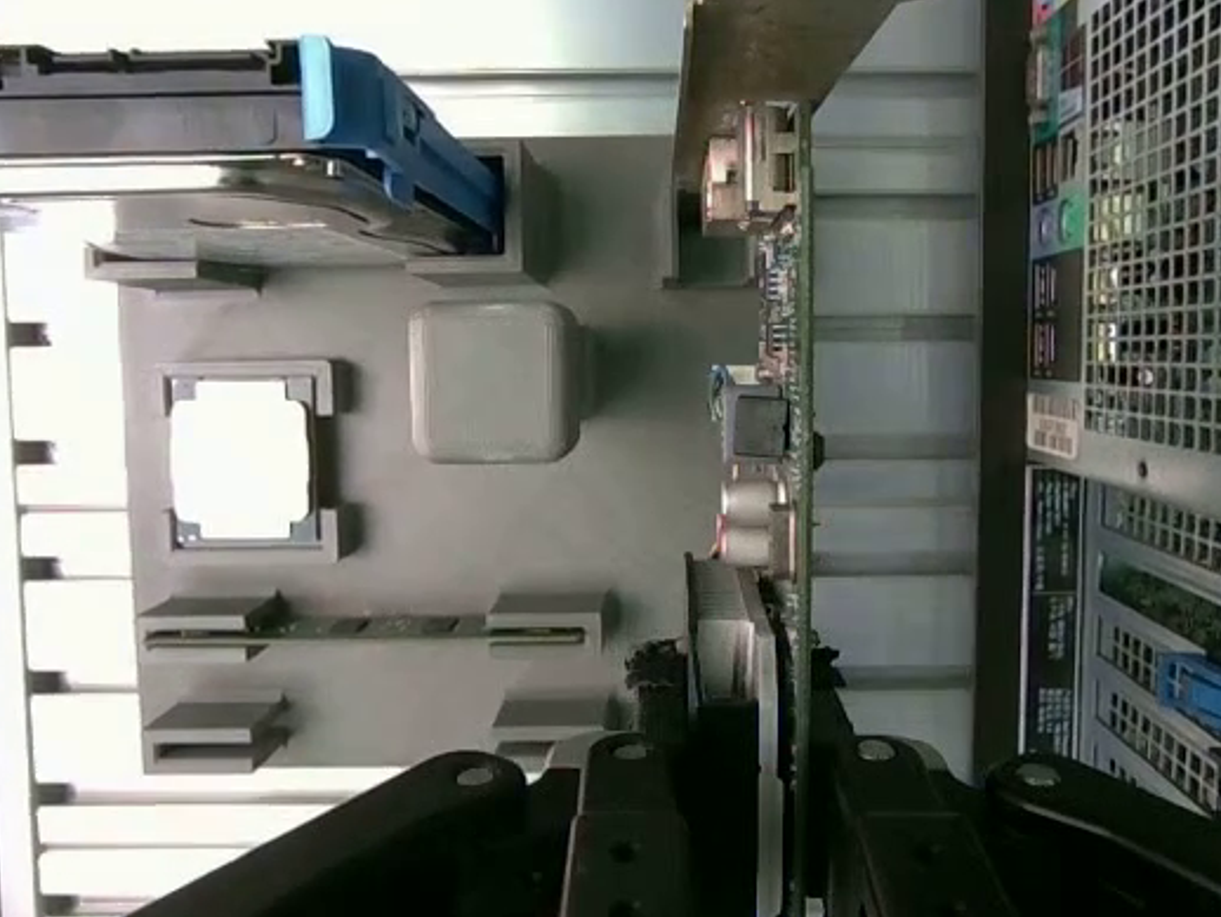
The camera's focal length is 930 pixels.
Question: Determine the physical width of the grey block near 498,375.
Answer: 29mm

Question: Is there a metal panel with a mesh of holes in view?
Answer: Yes, there is a panel with mesh holes on the right side.

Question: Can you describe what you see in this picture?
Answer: My black gripper is holding an upright circuit board over a grey fixture that holds computer parts, with a metal computer case with ports and mesh panels on the right.

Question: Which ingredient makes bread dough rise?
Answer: Usually yeast.

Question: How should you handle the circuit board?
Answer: I should hold it gently by its edges or bracket and avoid bending it or pressing on its components.

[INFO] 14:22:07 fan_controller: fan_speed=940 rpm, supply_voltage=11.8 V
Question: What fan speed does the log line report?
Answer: The log line reports a fan speed of 940 rpm.

